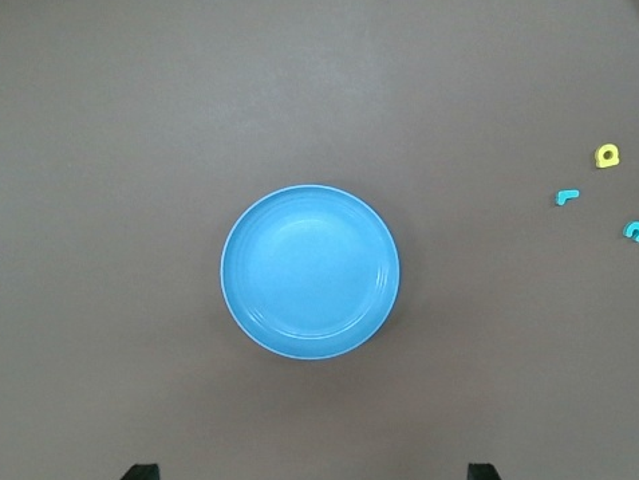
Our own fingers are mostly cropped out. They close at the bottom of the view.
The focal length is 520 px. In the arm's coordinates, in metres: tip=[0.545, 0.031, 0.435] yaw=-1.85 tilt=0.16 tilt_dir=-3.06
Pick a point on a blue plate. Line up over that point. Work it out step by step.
Blue plate: pixel (310, 272)
Spot straight below the gripper: (317, 244)
Error right in the picture ~ -0.009 m
Error up in the picture ~ -0.033 m
Picture right, in the arm's axes = (cos(yaw), sin(yaw)) = (cos(-1.85), sin(-1.85)) = (-0.276, -0.961)
Picture up, in the arm's axes = (-sin(yaw), cos(yaw)) = (0.961, -0.276)
Move = error right * picture right + error up * picture up = -0.009 * (-0.276, -0.961) + (-0.033) * (0.961, -0.276) = (-0.029, 0.018) m
New position = tip + move = (0.545, 0.031) + (-0.029, 0.018) = (0.516, 0.049) m
Length of the move = sqrt((-0.029)**2 + 0.018**2) = 0.034 m
Lined up before moving (within 0.02 m)? 0.034 >= 0.02, so no
